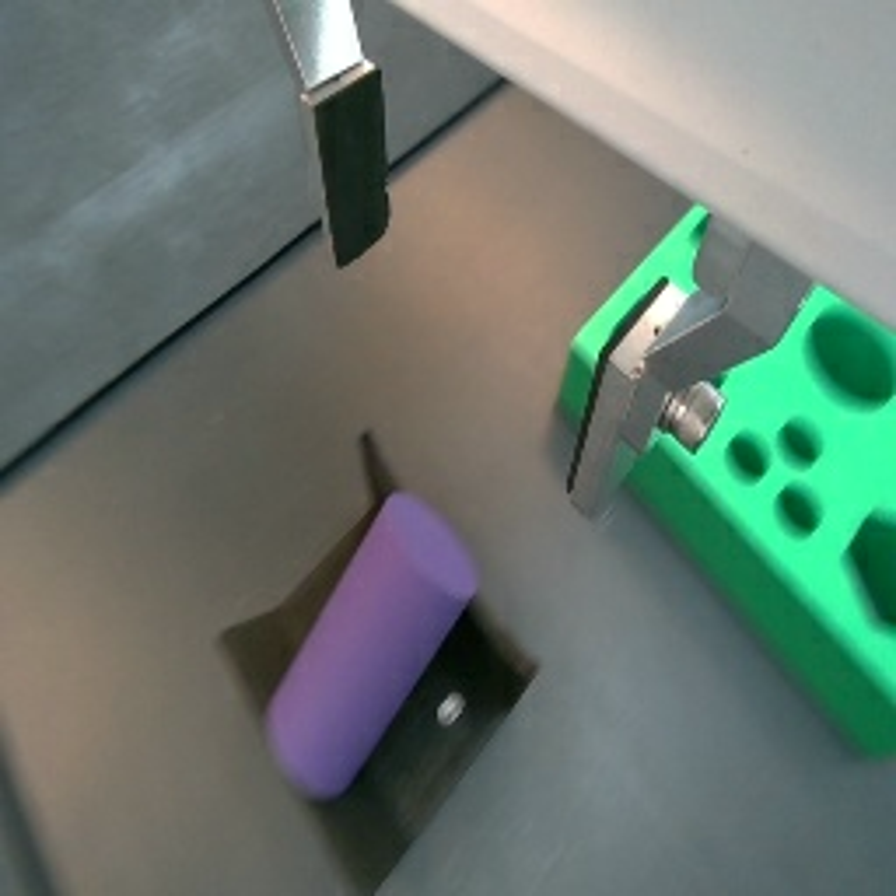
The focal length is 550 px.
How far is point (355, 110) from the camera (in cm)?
14.1
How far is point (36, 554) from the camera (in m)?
0.33
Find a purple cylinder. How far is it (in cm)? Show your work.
Position in the image: (407, 579)
Opposite edges: (319, 618), (413, 679)
Size in pixels = √((413 - 319)² + (679 - 618)²) = 112 px
Actual size ≈ 4.7 cm
Depth = focal length × actual size / size in pixels = 550 × 4.7 / 112 = 23.1 cm
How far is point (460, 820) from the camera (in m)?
0.28
